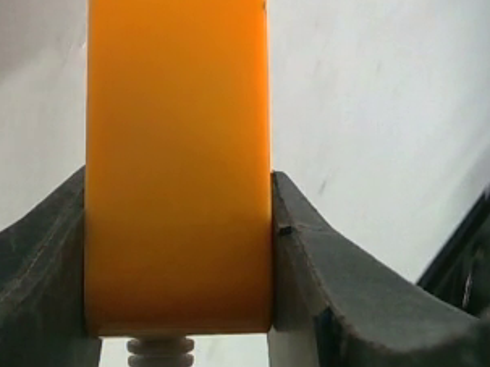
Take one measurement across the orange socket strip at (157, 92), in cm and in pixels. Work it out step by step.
Real size ≈ 3.0 cm
Edges: (88, 92), (269, 92)
Apparent size = 269 − 88 = 181 px
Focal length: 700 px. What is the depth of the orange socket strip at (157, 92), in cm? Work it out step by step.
Depth = focal length × real size ÷ apparent size = 700 × 3.0 ÷ 181 = 11.6 cm
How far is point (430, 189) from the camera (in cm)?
43.1
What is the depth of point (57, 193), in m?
0.124
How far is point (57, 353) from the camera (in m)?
0.093
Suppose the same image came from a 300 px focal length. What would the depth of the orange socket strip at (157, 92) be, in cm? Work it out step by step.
Depth = focal length × real size ÷ apparent size = 300 × 3.0 ÷ 181 = 5.0 cm
